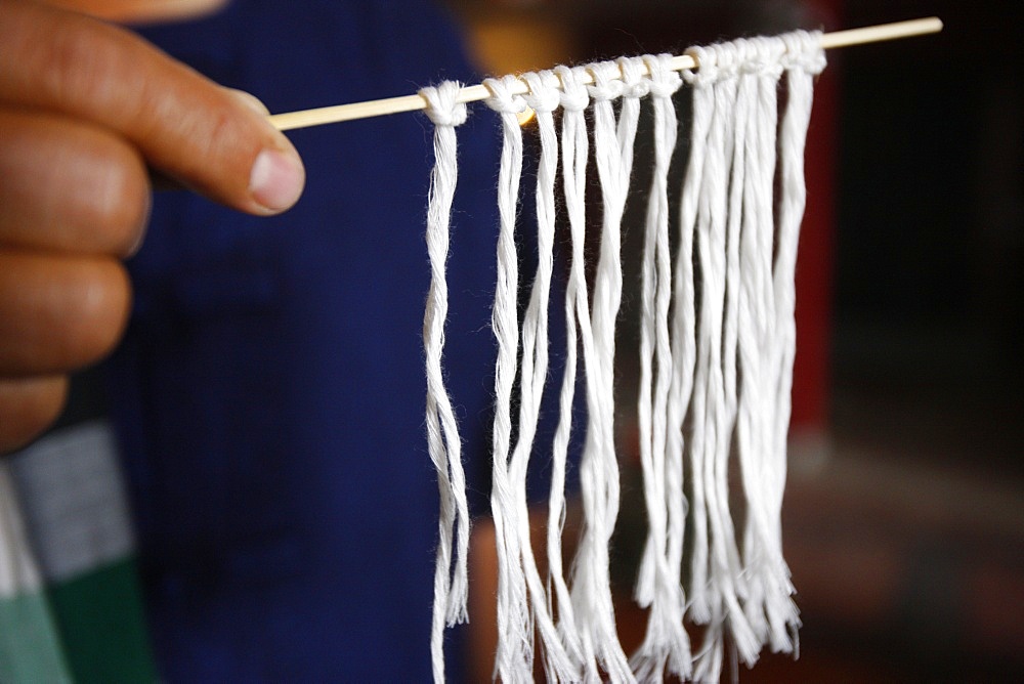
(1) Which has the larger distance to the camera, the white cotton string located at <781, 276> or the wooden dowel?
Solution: The white cotton string
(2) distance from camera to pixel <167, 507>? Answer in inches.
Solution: 7.8 in
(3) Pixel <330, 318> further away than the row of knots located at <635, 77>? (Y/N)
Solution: Y
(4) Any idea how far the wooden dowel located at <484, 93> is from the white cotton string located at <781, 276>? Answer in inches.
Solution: 2.7 in
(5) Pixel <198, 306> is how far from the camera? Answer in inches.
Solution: 7.7 in
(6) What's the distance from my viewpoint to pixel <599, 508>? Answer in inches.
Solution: 5.7 in
